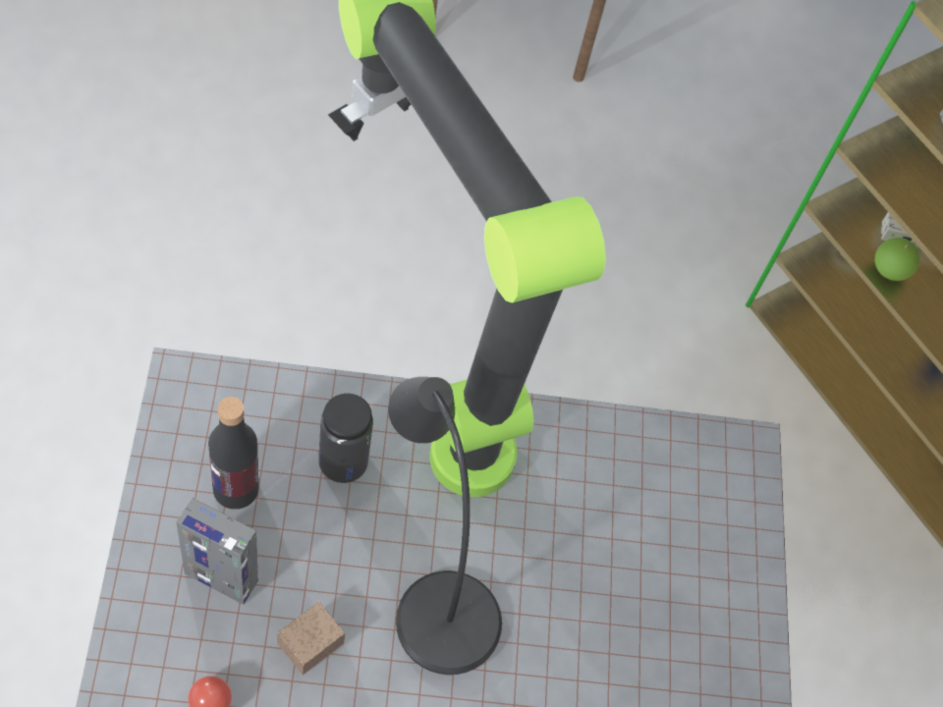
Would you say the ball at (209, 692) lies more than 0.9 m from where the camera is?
Yes

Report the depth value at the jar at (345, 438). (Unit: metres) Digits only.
1.76

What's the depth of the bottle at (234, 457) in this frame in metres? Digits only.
1.72

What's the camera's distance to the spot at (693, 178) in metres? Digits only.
3.30

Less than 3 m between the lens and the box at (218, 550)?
Yes

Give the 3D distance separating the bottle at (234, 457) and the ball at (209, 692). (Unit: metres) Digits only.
0.28

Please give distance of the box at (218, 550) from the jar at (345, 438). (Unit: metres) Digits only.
0.22

